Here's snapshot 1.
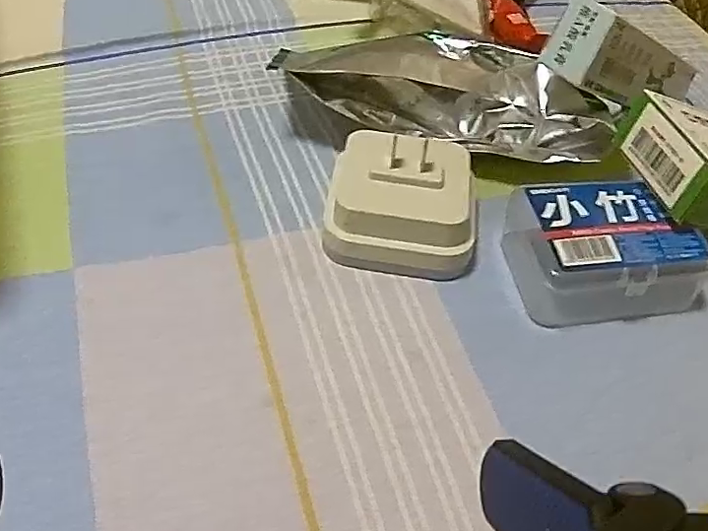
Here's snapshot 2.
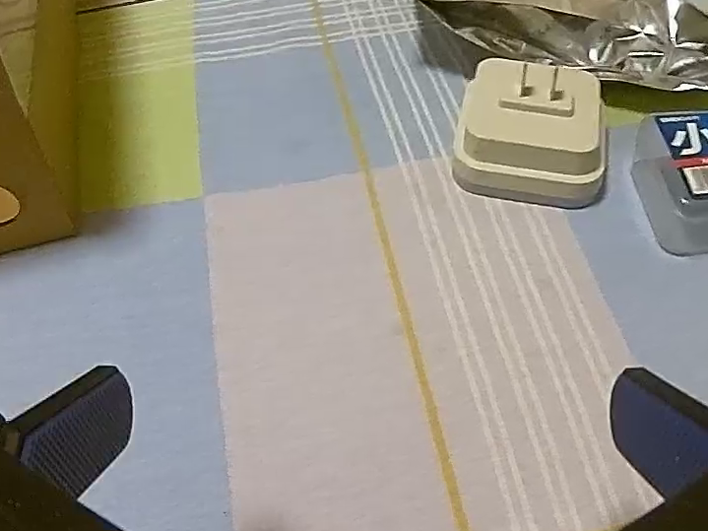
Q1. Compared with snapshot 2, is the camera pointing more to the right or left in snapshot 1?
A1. Right.

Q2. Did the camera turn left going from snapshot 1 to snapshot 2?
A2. Yes.

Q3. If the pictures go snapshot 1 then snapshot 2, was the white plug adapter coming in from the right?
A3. No.

